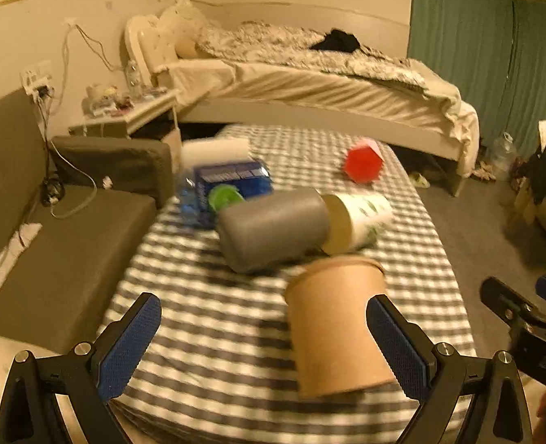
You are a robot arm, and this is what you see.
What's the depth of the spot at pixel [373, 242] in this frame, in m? 0.30 m
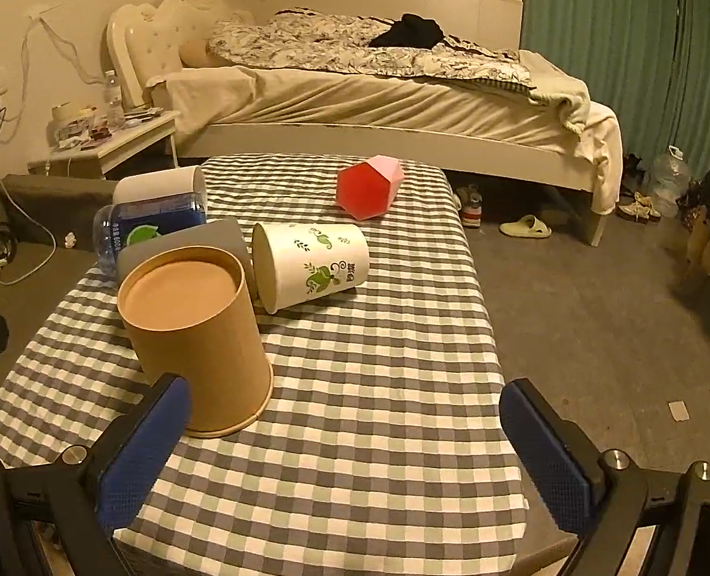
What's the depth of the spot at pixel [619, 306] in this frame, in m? 1.10 m
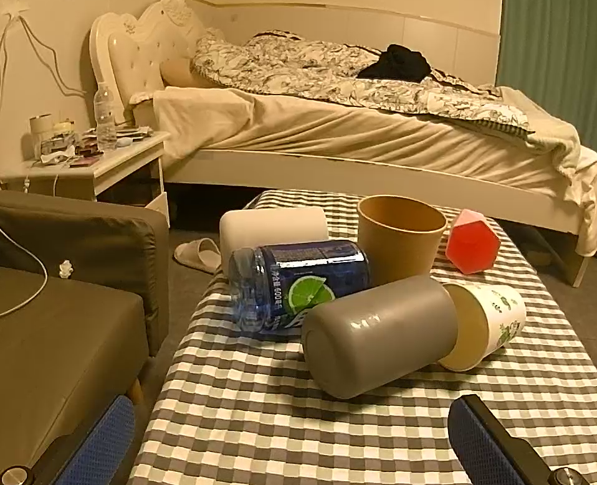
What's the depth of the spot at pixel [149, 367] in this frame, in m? 0.91 m
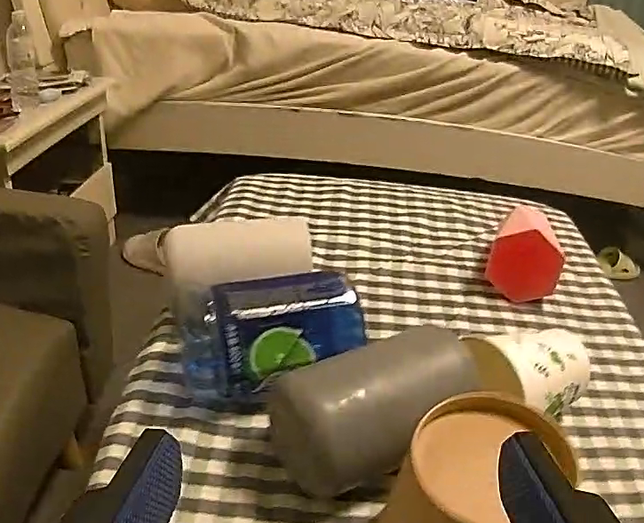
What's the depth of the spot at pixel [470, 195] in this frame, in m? 0.63 m
